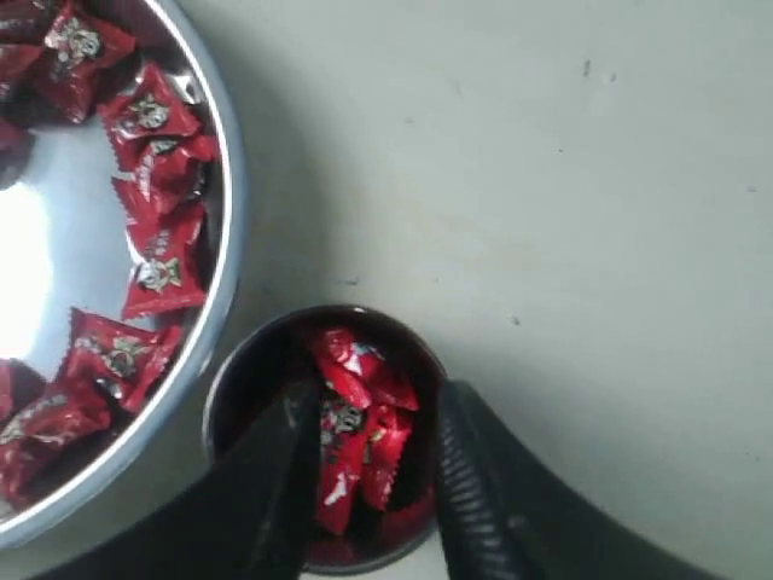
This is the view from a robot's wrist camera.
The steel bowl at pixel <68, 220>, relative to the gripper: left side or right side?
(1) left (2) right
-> (1)
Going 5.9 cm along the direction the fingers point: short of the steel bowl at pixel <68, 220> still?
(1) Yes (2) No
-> (1)
